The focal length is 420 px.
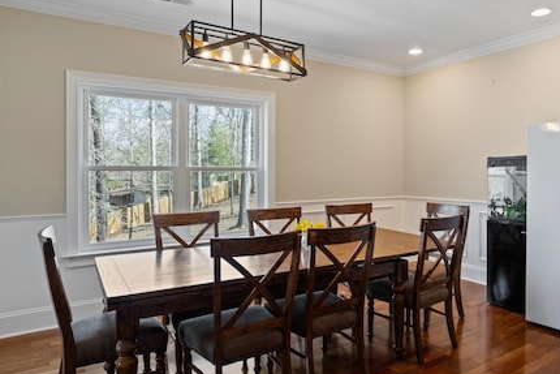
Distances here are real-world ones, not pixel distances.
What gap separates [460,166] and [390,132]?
3.66 ft

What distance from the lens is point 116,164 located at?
163 inches

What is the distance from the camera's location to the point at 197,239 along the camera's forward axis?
3499 mm

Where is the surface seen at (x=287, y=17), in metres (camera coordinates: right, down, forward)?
(0.08, -1.58, 3.88)

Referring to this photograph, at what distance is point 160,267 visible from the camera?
2.65 meters

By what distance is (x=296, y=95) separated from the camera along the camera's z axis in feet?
16.0

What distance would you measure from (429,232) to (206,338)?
158cm

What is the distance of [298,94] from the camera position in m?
4.90

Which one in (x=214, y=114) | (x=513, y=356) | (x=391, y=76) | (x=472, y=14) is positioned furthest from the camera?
(x=391, y=76)

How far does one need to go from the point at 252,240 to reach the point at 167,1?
248 centimetres

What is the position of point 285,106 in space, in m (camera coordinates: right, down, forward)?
(0.08, -0.93, 4.84)

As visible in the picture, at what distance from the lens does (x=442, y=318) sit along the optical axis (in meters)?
3.71

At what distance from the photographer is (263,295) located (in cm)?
224

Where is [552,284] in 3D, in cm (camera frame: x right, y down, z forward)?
(229, 82, 332)

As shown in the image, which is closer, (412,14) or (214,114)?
(412,14)

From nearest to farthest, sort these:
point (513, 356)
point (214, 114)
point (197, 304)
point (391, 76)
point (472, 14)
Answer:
point (197, 304)
point (513, 356)
point (472, 14)
point (214, 114)
point (391, 76)

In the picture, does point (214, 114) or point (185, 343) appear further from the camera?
point (214, 114)

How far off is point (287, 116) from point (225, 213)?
129 centimetres

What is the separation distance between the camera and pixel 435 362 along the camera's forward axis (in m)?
2.87

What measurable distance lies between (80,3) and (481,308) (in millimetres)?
4530

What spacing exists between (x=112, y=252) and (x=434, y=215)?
9.78 feet

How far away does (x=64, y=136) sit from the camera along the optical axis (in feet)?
12.7

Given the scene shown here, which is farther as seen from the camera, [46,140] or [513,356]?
[46,140]
